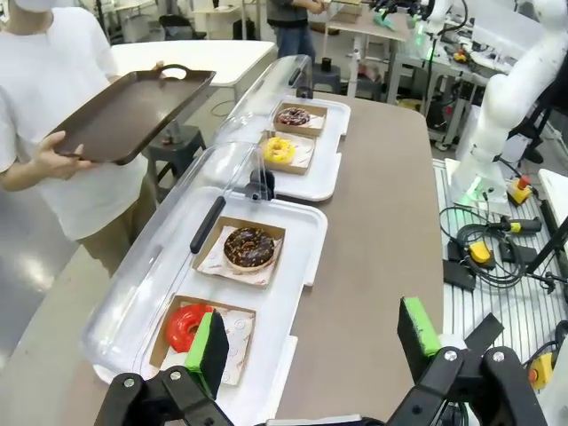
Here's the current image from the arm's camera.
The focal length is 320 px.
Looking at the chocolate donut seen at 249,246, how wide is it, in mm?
90
